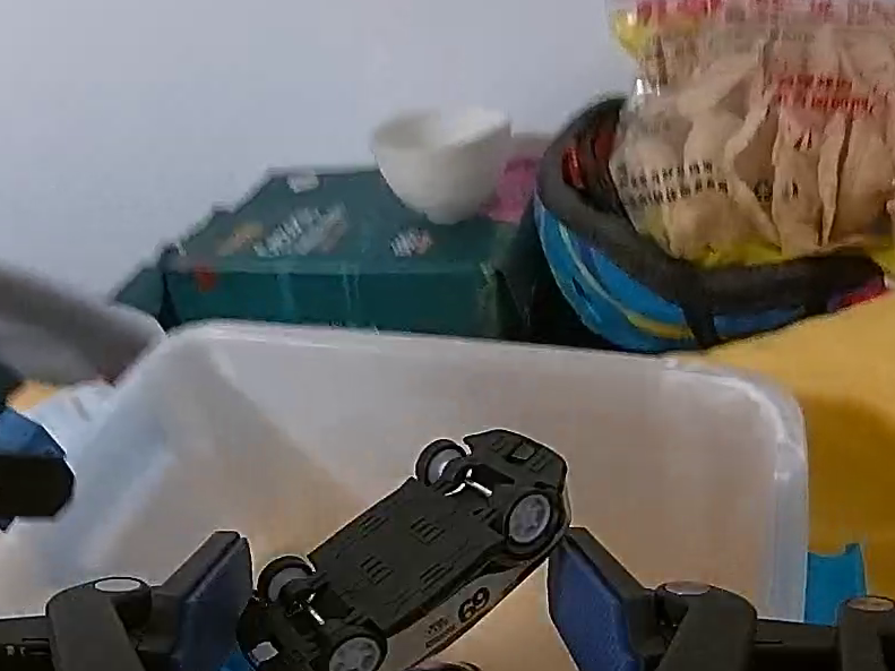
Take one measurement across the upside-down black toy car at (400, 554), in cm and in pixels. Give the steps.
Real size ≈ 2.5 cm
Opposite edges: (367, 509), (461, 636)
Size in pixels = sqrt((461 - 367)^2 + (636 - 509)^2) = 158 px
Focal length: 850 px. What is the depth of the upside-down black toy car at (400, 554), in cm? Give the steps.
Distance = focal length * real size / size in pixels = 850 * 2.5 / 158 = 13.4 cm
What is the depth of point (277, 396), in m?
0.352
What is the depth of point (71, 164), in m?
0.723
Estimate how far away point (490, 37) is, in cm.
56.3
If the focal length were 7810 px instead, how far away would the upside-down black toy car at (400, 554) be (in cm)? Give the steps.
Distance = focal length * real size / size in pixels = 7810 * 2.5 / 158 = 123.6 cm
